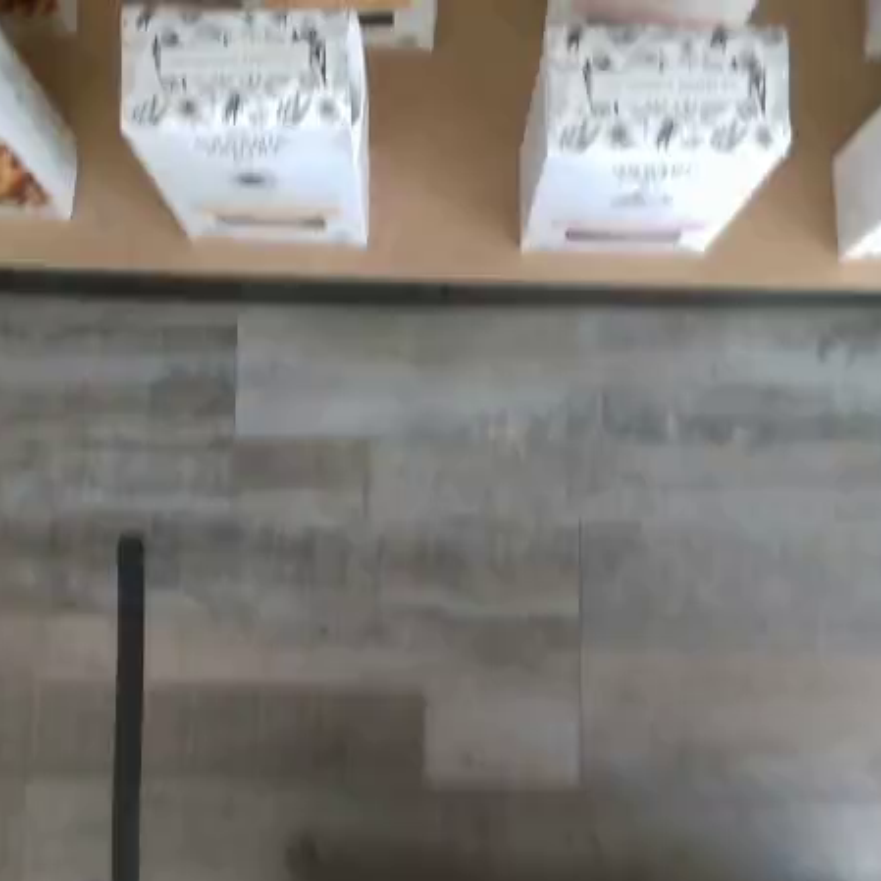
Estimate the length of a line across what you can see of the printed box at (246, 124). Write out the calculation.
Real size ≈ 12.5 cm
Edges: (123, 120), (366, 129)
Size in the image = √((366 - 123)² + (129 - 120)²) = 243 px
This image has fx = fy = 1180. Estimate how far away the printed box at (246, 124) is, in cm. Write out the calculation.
Distance from the camera = focal length · real size / size in the image = 1180 · 12.5 / 243 = 60.7 cm
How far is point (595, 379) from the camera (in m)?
0.840
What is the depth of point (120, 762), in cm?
82.7
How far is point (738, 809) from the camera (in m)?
0.803
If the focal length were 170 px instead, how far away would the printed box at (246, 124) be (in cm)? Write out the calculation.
Distance from the camera = focal length · real size / size in the image = 170 · 12.5 / 243 = 8.7 cm
